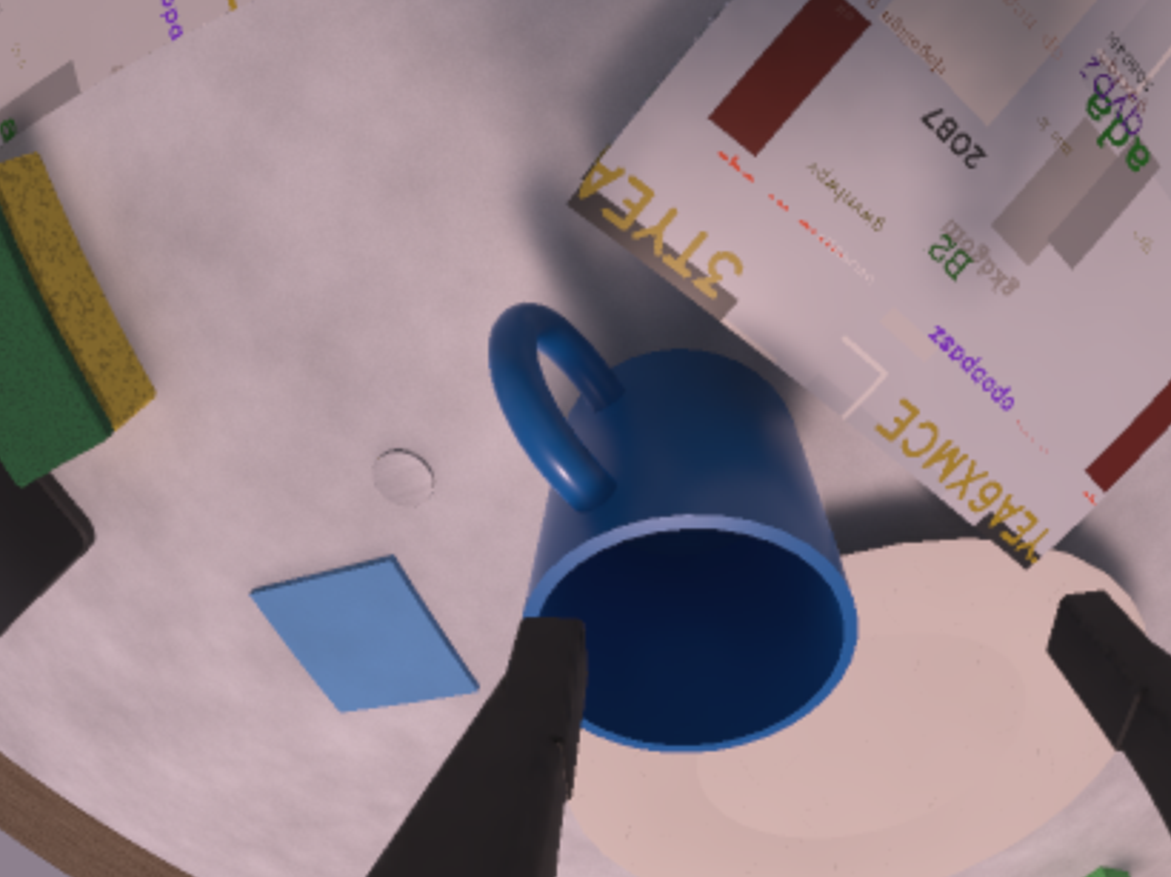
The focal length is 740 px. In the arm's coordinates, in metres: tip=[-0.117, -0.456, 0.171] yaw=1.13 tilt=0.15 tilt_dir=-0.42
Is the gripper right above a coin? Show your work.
Coin: at (404, 478)
Going straight down, the gripper lands at: (750, 349)
Gap right in the picture ≈ -0.102 m
Gap up in the picture ≈ -0.039 m
Picture right, in the arm's axes = (cos(yaw), sin(yaw)) = (cos(1.13), sin(1.13)) = (0.427, 0.904)
Picture up, in the arm's axes = (-sin(yaw), cos(yaw)) = (-0.904, 0.427)
Move = gap right × picture right + gap up × picture up = -0.102 × (0.427, 0.904) + (-0.039) × (-0.904, 0.427) = (-0.008, -0.109) m
Target = tip + move = (-0.117, -0.456) + (-0.008, -0.109) = (-0.125, -0.565) m
Length of the move = √((-0.008)² + (-0.109)²) = 0.109 m
Lined up (within 0.02 m)? 0.109 ≥ 0.02, so no
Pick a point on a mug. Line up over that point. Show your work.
Mug: at (681, 595)
Going straight down, the gripper lands at: (750, 349)
Gap right in the picture ≈ -0.019 m
Gap up in the picture ≈ -0.066 m
Picture right, in the arm's axes = (cos(yaw), sin(yaw)) = (cos(1.13), sin(1.13)) = (0.427, 0.904)
Picture up, in the arm's axes = (-sin(yaw), cos(yaw)) = (-0.904, 0.427)
Move = gap right × picture right + gap up × picture up = -0.019 × (0.427, 0.904) + (-0.066) × (-0.904, 0.427) = (0.052, -0.045) m
Target = tip + move = (-0.117, -0.456) + (0.052, -0.045) = (-0.065, -0.501) m
Length of the move = √(0.052² + (-0.045)²) = 0.069 m
Lined up already (within 0.02 m)? 0.069 ≥ 0.02, so no
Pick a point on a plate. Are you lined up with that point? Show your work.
Plate: at (881, 752)
Going straight down, the gripper lands at: (750, 349)
Gap right in the picture ≈ 0.066 m
Gap up in the picture ≈ -0.176 m
Picture right, in the arm's axes = (cos(yaw), sin(yaw)) = (cos(1.13), sin(1.13)) = (0.427, 0.904)
Picture up, in the arm's axes = (-sin(yaw), cos(yaw)) = (-0.904, 0.427)
Move = gap right × picture right + gap up × picture up = 0.066 × (0.427, 0.904) + (-0.176) × (-0.904, 0.427) = (0.187, -0.015) m
Target = tip + move = (-0.117, -0.456) + (0.187, -0.015) = (0.070, -0.471) m
Length of the move = √(0.187² + (-0.015)²) = 0.188 m
Lined up (within 0.02 m)? 0.188 ≥ 0.02, so no
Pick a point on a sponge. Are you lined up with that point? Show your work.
Sponge: at (24, 318)
Going straight down, the gripper lands at: (750, 349)
Gap right in the picture ≈ -0.207 m
Gap up in the picture ≈ 0.028 m
Picture right, in the arm's axes = (cos(yaw), sin(yaw)) = (cos(1.13), sin(1.13)) = (0.427, 0.904)
Picture up, in the arm's axes = (-sin(yaw), cos(yaw)) = (-0.904, 0.427)
Move = gap right × picture right + gap up × picture up = -0.207 × (0.427, 0.904) + 0.028 × (-0.904, 0.427) = (-0.114, -0.175) m
Target = tip + move = (-0.117, -0.456) + (-0.114, -0.175) = (-0.231, -0.631) m
Length of the move = √((-0.114)² + (-0.175)²) = 0.209 m
Lined up (within 0.02 m)? 0.209 ≥ 0.02, so no
